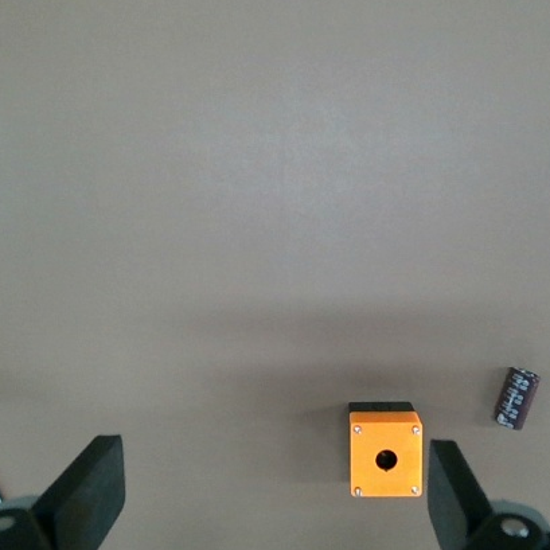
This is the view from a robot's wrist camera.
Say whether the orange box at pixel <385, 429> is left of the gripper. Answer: nope
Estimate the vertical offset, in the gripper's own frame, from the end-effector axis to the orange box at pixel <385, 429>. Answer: 15.5 centimetres down
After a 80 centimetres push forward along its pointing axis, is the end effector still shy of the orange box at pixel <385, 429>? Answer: nope
